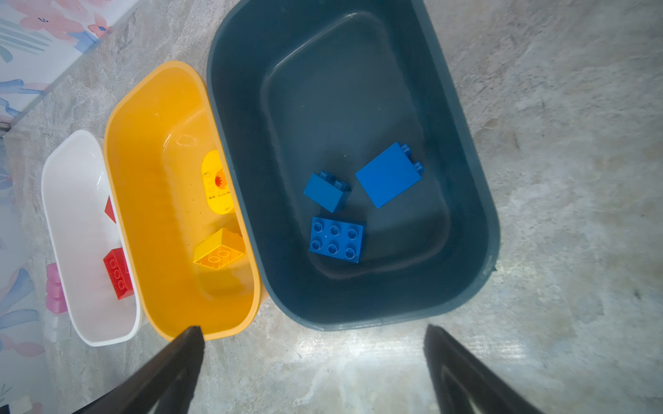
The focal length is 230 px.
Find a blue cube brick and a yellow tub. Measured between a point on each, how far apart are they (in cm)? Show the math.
Blue cube brick: pixel (390, 174), depth ≈ 17.5 cm
Yellow tub: pixel (162, 134), depth ≈ 29.7 cm
Offset in the image plane ≈ 25.9 cm
Depth offset = 29.7 − 17.5 = 12.2 cm
Distance = √(offset in the image plane² + depth offset²) = √(25.9² + 12.2²) = 28.6 cm
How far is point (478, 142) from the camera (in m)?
0.181
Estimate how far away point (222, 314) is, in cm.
25.2
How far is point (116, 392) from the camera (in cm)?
6.4
